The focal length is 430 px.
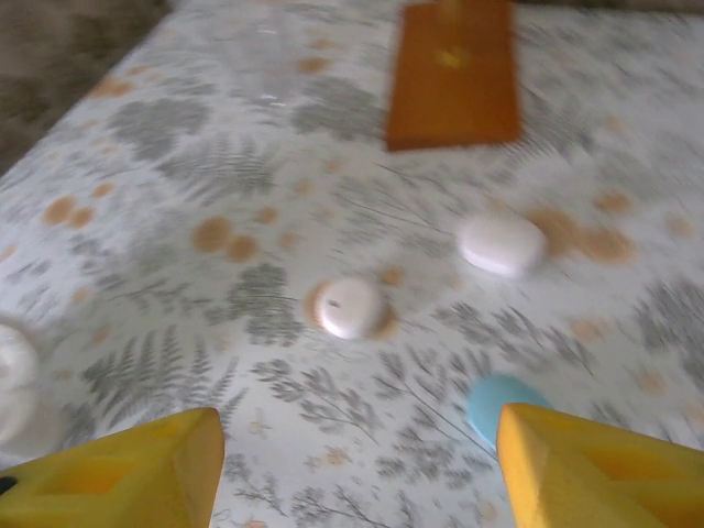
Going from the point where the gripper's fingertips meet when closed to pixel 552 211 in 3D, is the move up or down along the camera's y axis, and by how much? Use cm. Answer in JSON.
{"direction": "up", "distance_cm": 7.6}

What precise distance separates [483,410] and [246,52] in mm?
381

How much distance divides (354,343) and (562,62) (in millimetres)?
332

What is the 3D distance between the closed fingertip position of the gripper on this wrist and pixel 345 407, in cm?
21.2

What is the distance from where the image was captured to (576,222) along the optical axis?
0.321 meters

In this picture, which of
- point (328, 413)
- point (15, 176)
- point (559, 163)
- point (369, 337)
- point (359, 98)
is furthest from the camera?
point (15, 176)

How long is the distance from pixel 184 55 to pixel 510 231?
20.43 inches

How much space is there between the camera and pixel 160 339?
14.24 inches

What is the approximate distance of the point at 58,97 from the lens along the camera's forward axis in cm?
64.1

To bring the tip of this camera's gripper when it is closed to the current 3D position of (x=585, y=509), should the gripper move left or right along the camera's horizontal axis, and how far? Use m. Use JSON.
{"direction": "right", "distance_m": 0.032}

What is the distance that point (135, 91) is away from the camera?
1.872 feet

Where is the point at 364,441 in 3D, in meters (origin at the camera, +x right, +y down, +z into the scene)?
(0.006, 0.117, 0.281)

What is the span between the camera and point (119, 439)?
76 millimetres

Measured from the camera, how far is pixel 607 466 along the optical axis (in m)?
0.072

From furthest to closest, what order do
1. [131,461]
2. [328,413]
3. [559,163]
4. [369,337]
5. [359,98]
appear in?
[359,98] → [559,163] → [369,337] → [328,413] → [131,461]

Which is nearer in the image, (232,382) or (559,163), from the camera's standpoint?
(232,382)

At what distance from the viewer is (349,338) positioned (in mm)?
308

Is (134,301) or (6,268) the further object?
(6,268)

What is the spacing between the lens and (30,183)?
1.724 feet

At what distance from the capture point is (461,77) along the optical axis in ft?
1.328

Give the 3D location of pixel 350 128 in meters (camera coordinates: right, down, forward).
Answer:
(-0.005, -0.136, 0.431)

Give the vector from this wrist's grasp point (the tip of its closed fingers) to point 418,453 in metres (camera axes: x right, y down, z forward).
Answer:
(0.039, 0.084, 0.177)

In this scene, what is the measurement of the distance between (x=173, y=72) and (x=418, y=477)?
22.51 inches

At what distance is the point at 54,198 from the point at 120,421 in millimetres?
310

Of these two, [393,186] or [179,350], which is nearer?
[179,350]

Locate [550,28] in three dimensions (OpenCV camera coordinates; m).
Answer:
(0.199, -0.240, 0.433)

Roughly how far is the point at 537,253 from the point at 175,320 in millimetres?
294
